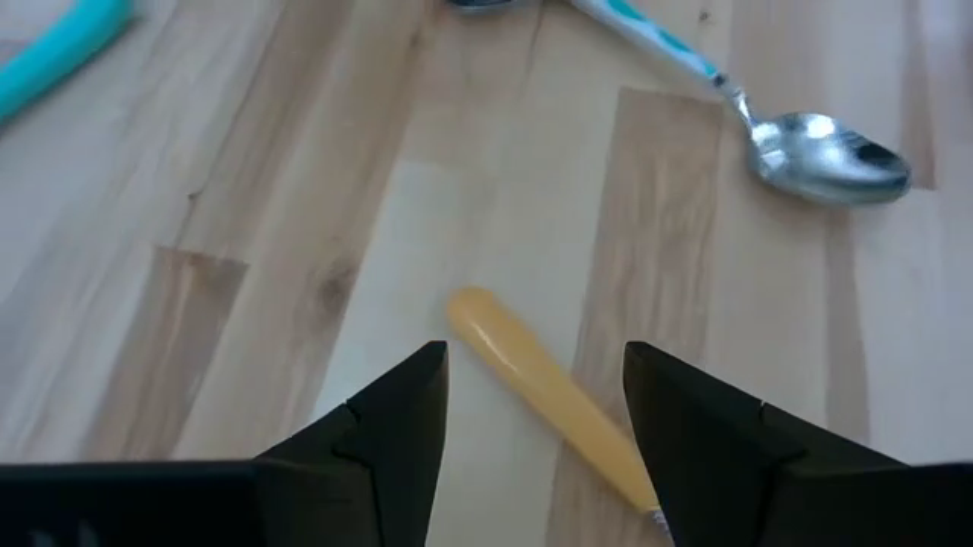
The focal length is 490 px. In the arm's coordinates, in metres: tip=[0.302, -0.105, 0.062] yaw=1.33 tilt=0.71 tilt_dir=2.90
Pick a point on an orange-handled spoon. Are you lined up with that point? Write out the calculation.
Orange-handled spoon: pixel (551, 398)
Spot straight below the gripper: (521, 400)
Error right in the picture ≈ 0.009 m
Error up in the picture ≈ 0.000 m
Picture right, in the arm's axes = (cos(yaw), sin(yaw)) = (cos(1.33), sin(1.33)) = (0.238, 0.971)
Picture up, in the arm's axes = (-sin(yaw), cos(yaw)) = (-0.971, 0.238)
Move = error right × picture right + error up × picture up = 0.009 × (0.238, 0.971) + 0.000 × (-0.971, 0.238) = (0.002, 0.009) m
Goal = tip + move = (0.302, -0.105) + (0.002, 0.009) = (0.304, -0.096) m
Distance to move = √(0.002² + 0.009²) = 0.009 m
Lined up (within 0.02 m)? 0.009 < 0.02, so yes
